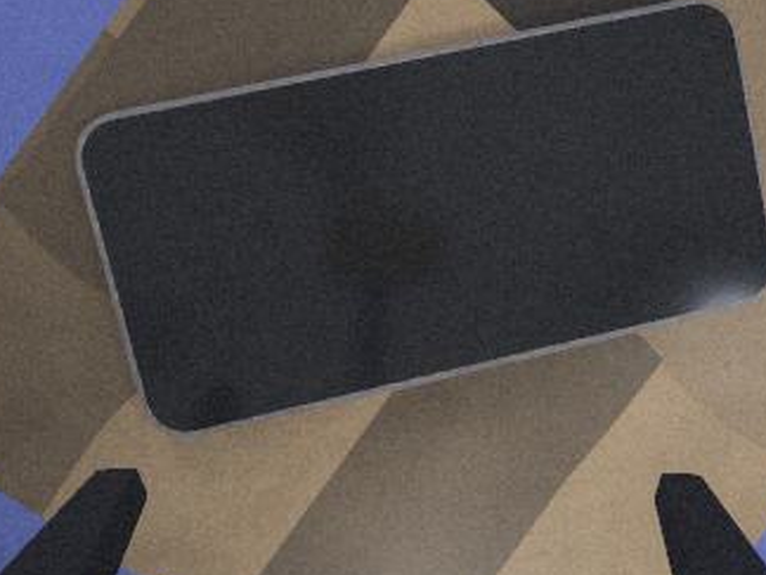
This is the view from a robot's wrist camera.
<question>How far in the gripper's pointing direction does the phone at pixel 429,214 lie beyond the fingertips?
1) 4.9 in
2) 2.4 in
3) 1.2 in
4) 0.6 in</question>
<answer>2</answer>
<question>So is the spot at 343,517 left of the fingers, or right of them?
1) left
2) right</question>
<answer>1</answer>
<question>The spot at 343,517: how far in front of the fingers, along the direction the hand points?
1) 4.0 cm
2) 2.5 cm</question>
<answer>2</answer>
